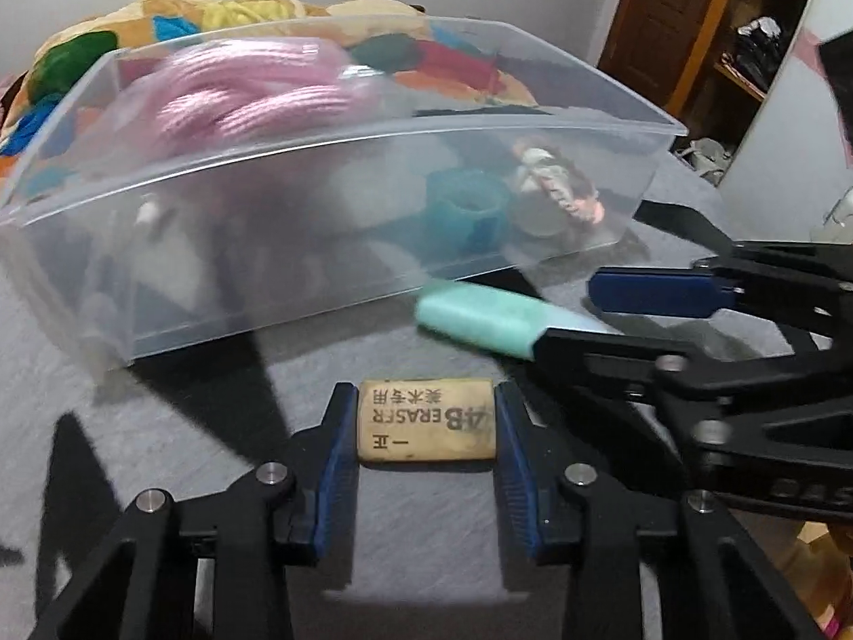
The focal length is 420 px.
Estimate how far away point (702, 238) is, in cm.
21.8
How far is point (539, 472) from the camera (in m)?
0.080
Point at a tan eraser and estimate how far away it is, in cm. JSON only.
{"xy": [426, 420], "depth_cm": 11.6}
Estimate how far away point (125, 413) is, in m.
0.110
